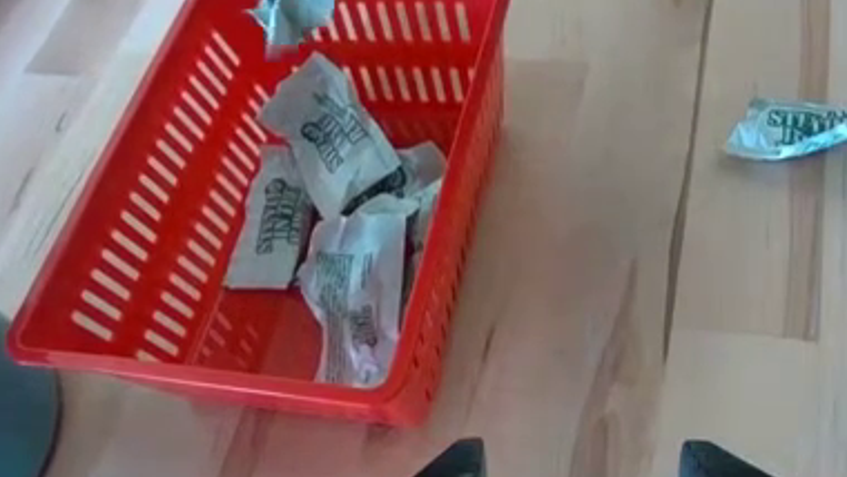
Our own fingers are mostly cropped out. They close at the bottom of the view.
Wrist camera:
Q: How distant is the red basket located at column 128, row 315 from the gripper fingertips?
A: About 173 millimeters from the red basket located at column 128, row 315.
